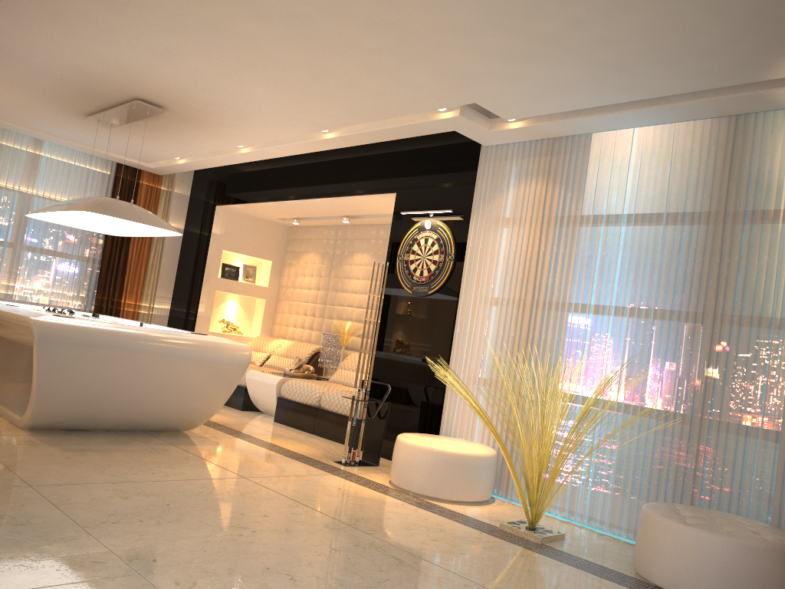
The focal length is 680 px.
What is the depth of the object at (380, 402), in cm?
540.6
